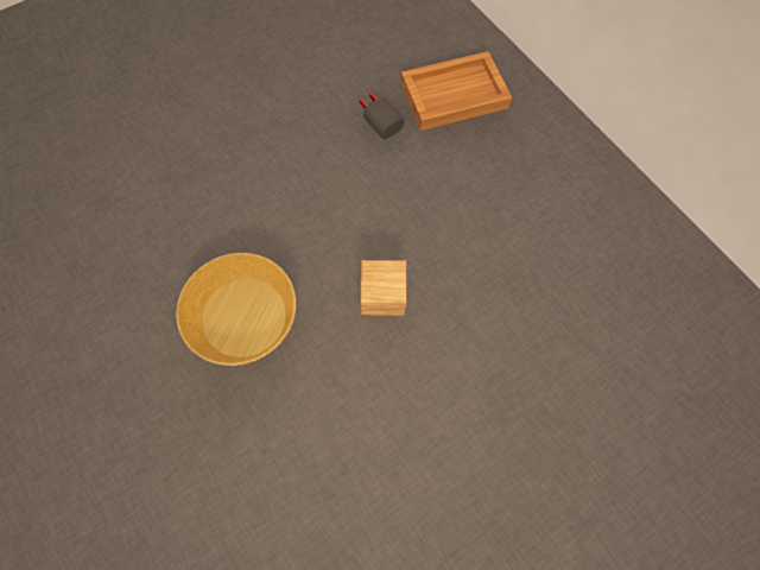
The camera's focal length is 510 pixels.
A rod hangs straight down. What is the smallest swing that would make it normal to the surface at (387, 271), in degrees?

0

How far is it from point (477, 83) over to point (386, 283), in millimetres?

256

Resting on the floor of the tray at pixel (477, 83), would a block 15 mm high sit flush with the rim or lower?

no

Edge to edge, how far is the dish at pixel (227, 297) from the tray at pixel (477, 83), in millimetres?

209

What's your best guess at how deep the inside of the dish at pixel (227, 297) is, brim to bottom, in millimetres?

27

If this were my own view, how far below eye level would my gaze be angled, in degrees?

69

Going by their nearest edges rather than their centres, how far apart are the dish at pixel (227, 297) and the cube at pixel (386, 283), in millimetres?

53

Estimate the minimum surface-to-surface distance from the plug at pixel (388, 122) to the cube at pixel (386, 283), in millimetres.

145

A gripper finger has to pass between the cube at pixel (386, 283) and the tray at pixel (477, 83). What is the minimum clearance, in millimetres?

161

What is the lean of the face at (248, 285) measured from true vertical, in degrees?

89

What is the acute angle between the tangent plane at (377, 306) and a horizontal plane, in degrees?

89

